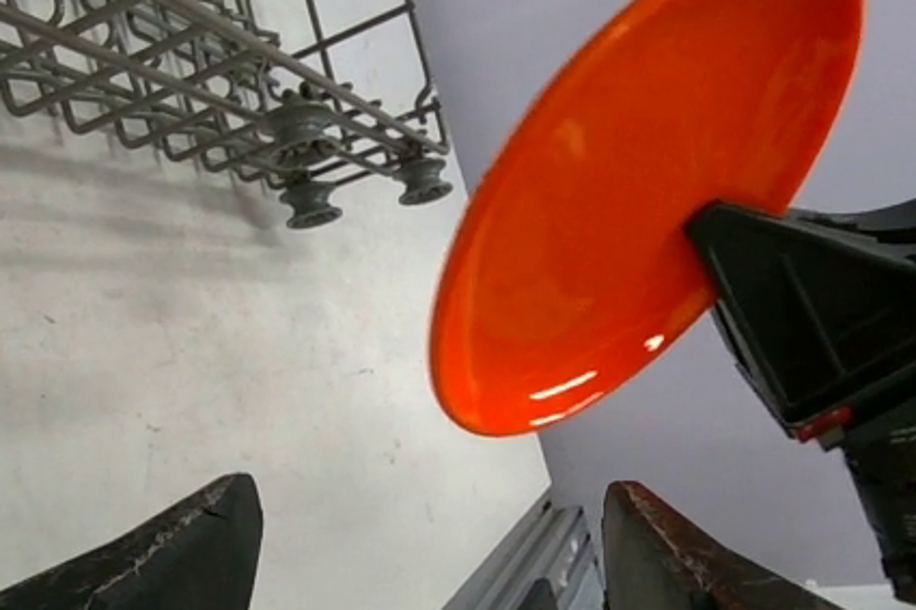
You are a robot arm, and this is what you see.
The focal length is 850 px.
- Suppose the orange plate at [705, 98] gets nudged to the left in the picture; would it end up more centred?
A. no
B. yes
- B. yes
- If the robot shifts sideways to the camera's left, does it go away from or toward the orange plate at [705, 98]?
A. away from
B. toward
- A. away from
